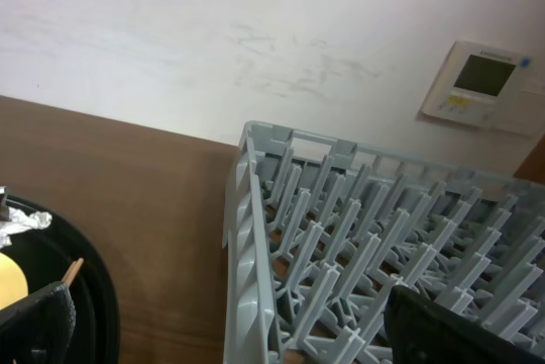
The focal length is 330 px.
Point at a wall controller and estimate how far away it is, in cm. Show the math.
Pixel: (484, 95)
Edges: (482, 127), (500, 49)
Apparent size = sqrt((500 - 482)^2 + (127 - 49)^2) = 80 px
Physical size: about 13.0 cm
Distance from the camera = focal length * physical size / apparent size = 330 * 13.0 / 80 = 53.6 cm
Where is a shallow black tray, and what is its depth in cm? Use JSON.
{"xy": [44, 249], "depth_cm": 30.8}
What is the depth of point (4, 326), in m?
0.067
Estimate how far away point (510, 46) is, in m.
0.521
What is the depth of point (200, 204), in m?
0.435
